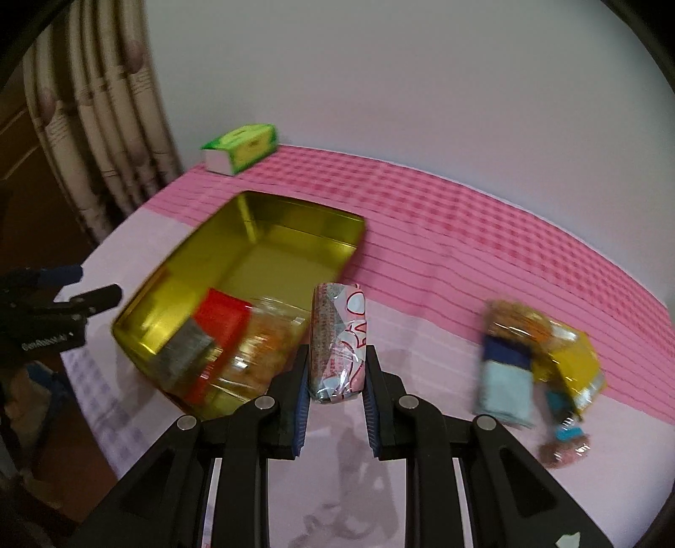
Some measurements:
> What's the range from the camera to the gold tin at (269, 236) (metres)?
About 0.308m.
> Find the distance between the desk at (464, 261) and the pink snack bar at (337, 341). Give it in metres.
About 0.239m.
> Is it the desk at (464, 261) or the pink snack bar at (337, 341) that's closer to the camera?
The pink snack bar.
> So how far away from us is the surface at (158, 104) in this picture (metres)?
About 0.549m.
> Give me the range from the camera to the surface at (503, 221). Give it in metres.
About 0.329m.
